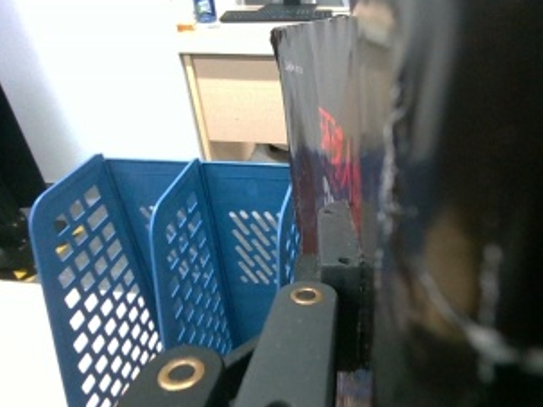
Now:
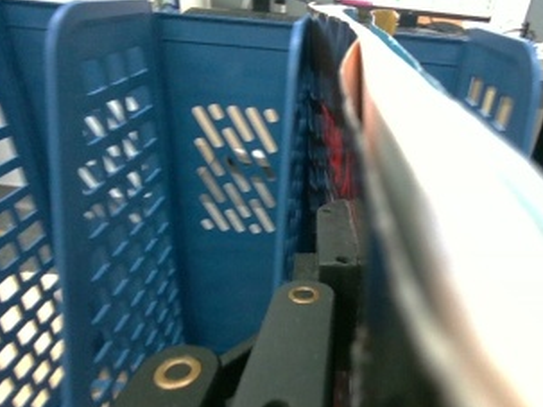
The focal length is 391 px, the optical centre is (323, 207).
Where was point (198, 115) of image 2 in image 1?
[232, 216]
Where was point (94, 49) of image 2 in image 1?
[170, 217]
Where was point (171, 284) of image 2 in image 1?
[223, 320]
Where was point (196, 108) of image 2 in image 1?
[231, 212]
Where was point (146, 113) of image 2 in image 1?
[199, 227]
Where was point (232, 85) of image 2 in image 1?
[252, 199]
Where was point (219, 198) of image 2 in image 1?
[251, 263]
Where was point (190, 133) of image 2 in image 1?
[229, 227]
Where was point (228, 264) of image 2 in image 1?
[261, 303]
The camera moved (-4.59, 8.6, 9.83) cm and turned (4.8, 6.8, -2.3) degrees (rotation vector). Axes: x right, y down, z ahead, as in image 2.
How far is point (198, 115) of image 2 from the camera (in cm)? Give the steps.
In image 1: (232, 216)
Lens distortion: small
Corrected for the turn = (232, 216) rotated by (-4.8, -6.8, 2.3) degrees = (180, 245)
Shift in y = 245 − 115 = 130 px
Pixels from centre = 245 − 207 = 38 px
Depth = (focal length × move down − pixels from centre × move ahead) / shift = (391 × 8.6 − 38 × 9.83) / 130 = (3362.6 − 373.54) / 130 = 2989.06 / 130 = 23.0 cm
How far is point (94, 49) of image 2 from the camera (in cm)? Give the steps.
In image 1: (170, 217)
Lens distortion: small
Corrected for the turn = (170, 217) rotated by (-4.8, -6.8, 2.3) degrees = (112, 244)
Shift in y = 244 − 49 = 195 px
Pixels from centre = 244 − 207 = 37 px
Depth = (focal length × move down − pixels from centre × move ahead) / shift = (391 × 8.6 − 37 × 9.83) / 195 = (3362.6 − 363.71) / 195 = 2998.89 / 195 = 15.4 cm
